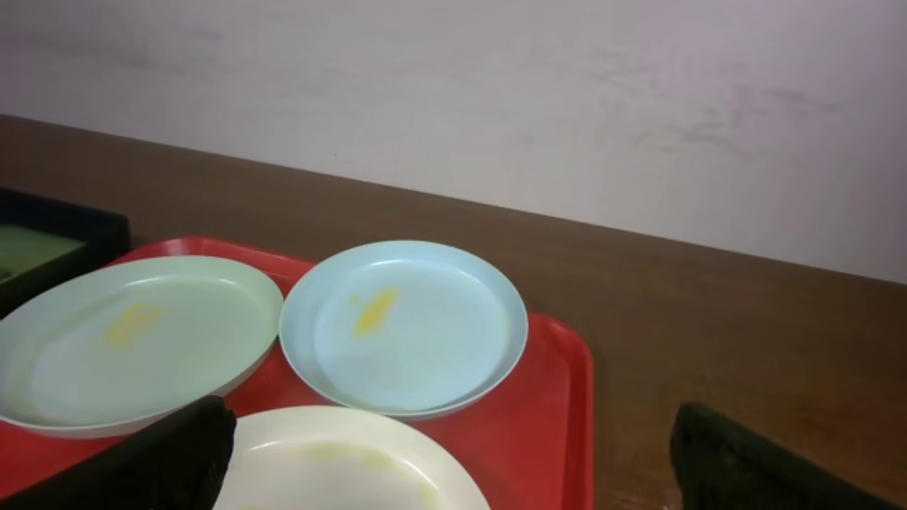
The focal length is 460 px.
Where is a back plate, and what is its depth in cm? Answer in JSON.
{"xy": [404, 329], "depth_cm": 36.4}
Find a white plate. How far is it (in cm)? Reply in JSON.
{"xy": [356, 461], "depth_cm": 26.6}
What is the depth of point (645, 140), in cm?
55.0
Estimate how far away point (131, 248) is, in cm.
42.0
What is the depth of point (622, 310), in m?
0.440
